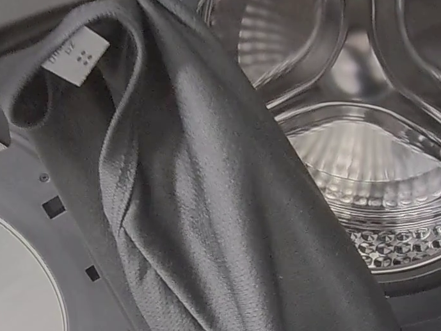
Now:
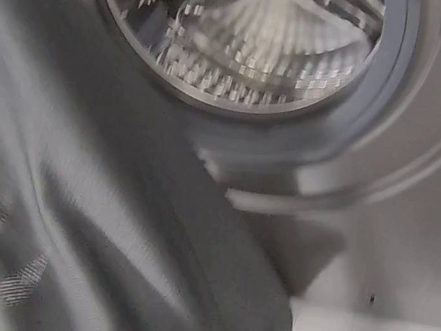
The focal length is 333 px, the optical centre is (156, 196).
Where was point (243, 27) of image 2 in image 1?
[315, 156]
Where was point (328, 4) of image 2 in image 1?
[410, 131]
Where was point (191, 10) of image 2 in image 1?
hidden
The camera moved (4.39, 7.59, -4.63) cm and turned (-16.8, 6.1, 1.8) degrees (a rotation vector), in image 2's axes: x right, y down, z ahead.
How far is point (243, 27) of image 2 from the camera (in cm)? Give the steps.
Same point in image 1: (315, 156)
Lens distortion: too large to triangulate
Depth by eye ≈ 51.8 cm
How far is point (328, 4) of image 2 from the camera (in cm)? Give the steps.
Same point in image 1: (410, 131)
Lens distortion: too large to triangulate
Depth by eye ≈ 41.7 cm
